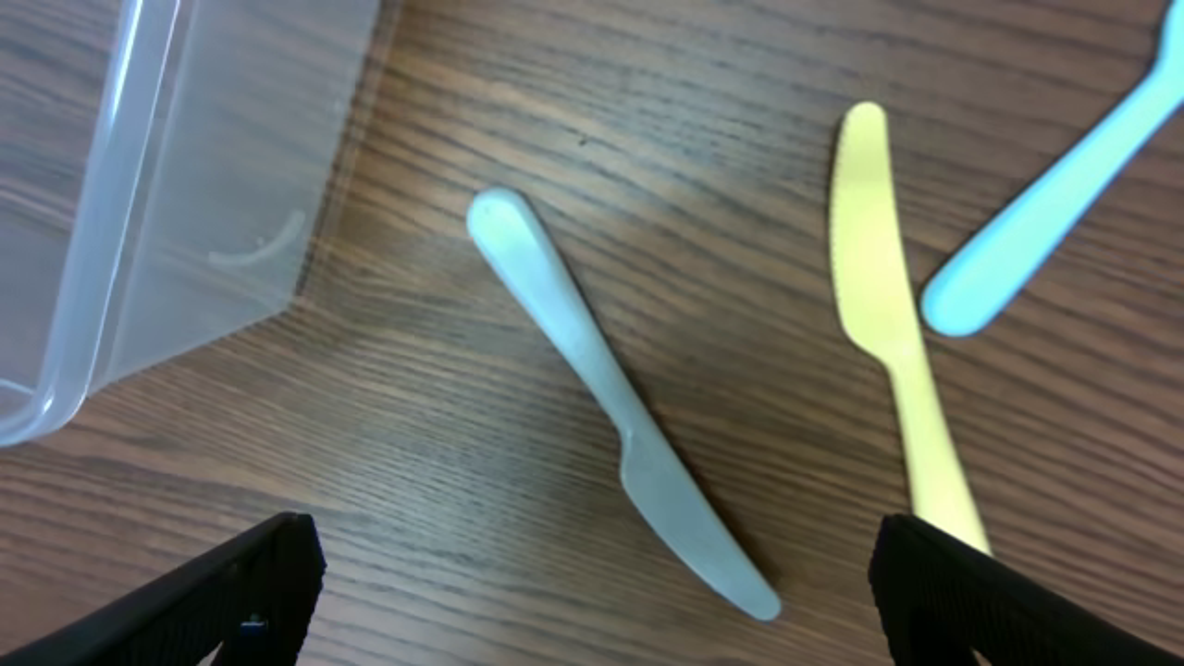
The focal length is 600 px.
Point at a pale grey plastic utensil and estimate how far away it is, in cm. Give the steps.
Position in the image: (507, 232)
Edge pixels: (480, 195), (744, 610)
Span in the image = √((744 - 480)² + (610 - 195)²) = 492 px
Actual span ≈ 16.9 cm
Depth = focal length · actual span / span in the image = 600 · 16.9 / 492 = 20.6 cm
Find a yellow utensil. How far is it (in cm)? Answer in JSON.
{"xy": [877, 308], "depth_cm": 19.0}
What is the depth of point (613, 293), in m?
0.20
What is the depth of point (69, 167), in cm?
21.1
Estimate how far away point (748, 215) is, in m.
0.19
